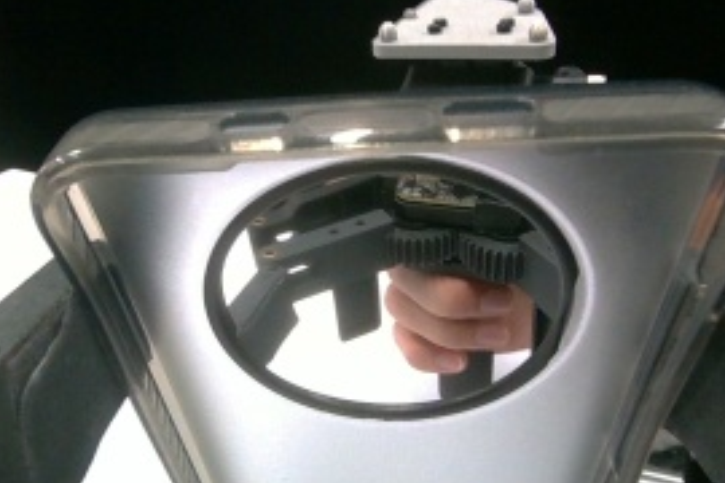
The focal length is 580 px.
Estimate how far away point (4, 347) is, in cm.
6.4
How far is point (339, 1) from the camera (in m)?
1.140
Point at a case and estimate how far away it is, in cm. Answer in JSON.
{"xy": [229, 210], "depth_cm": 6.8}
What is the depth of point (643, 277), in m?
0.068
